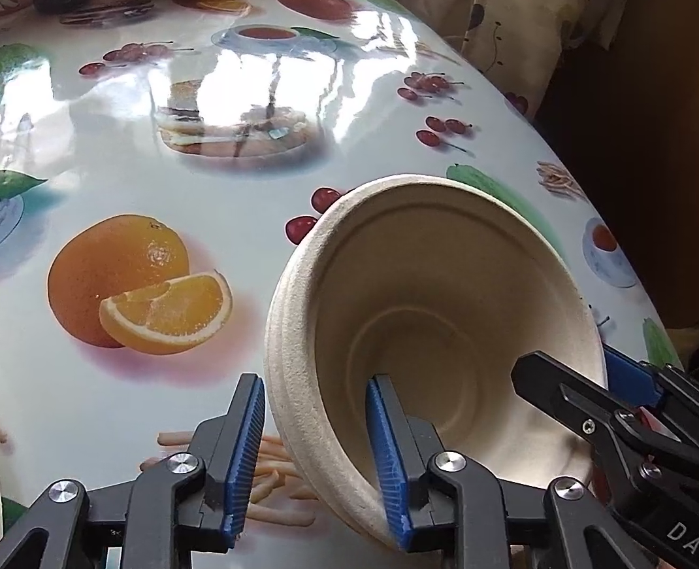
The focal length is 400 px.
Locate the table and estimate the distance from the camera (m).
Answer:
(182, 120), 0.207 m

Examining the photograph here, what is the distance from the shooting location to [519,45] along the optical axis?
47.7 cm

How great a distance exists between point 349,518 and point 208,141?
0.20 metres

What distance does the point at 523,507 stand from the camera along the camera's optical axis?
7.0 cm

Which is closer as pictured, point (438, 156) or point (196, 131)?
point (196, 131)

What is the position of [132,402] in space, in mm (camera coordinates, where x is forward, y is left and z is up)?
(128, 79, -44)

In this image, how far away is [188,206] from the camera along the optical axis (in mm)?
179

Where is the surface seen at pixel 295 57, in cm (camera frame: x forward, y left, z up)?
(28.3, 4.0, 18.2)

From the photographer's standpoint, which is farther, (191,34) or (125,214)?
(191,34)

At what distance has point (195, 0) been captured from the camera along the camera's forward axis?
0.30 metres

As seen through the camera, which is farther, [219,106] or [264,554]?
[219,106]

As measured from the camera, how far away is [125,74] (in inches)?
8.39

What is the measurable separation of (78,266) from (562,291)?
20.5cm

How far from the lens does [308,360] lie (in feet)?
0.32

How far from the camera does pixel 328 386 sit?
13.8 centimetres

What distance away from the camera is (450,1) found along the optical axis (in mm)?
595

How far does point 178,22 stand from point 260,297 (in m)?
0.27

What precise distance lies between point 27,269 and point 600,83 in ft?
3.50
